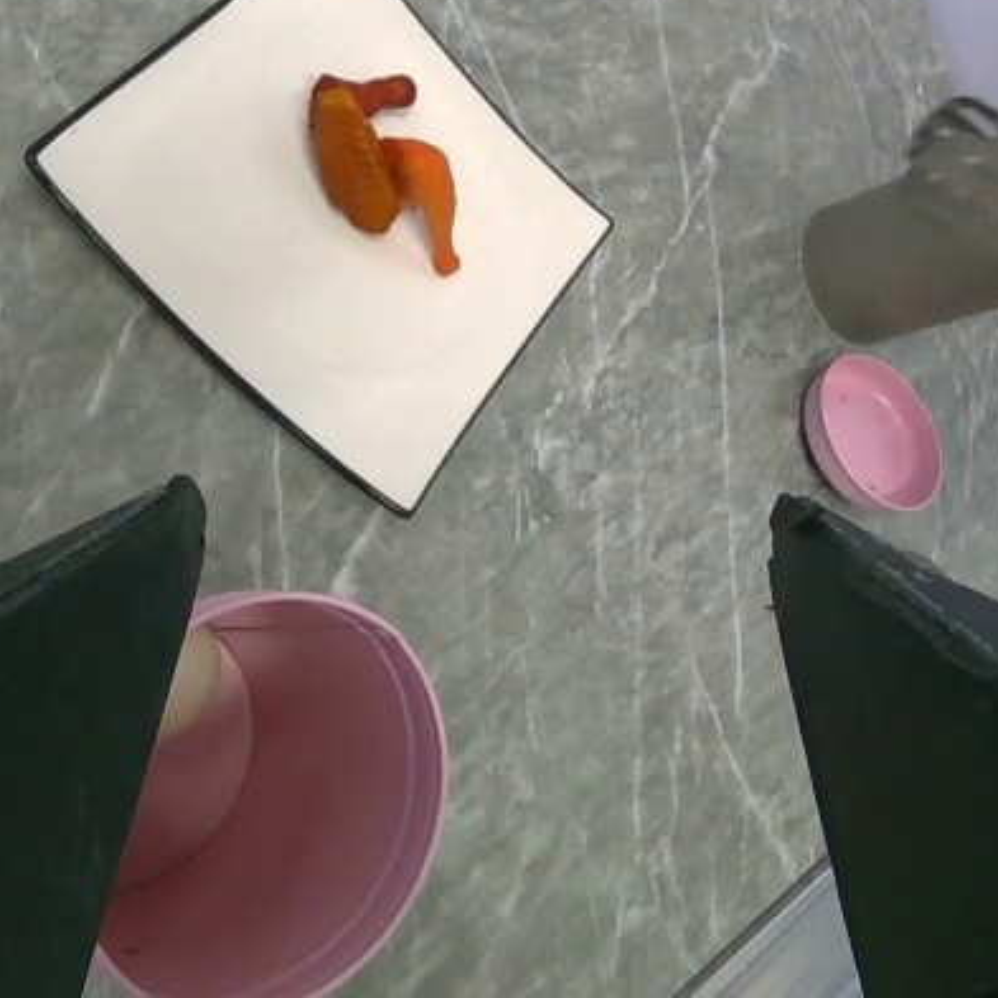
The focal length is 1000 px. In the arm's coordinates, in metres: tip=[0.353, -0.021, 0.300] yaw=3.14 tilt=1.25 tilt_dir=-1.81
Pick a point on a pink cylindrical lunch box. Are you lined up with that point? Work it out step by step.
Pink cylindrical lunch box: at (323, 821)
Going straight down, the gripper lands at: (67, 614)
Error right in the picture ~ 0.070 m
Error up in the picture ~ -0.068 m
Picture right, in the arm's axes = (cos(yaw), sin(yaw)) = (cos(3.14), sin(3.14)) = (-1.000, 0.002)
Picture up, in the arm's axes = (-sin(yaw), cos(yaw)) = (-0.002, -1.000)
Move = error right * picture right + error up * picture up = 0.070 * (-1.000, 0.002) + (-0.068) * (-0.002, -1.000) = (-0.070, 0.068) m
Goal = tip + move = (0.353, -0.021) + (-0.070, 0.068) = (0.283, 0.047) m
Distance to move = sqrt((-0.070)**2 + 0.068**2) = 0.098 m
Lined up (within 0.02 m)? 0.098 >= 0.02, so no
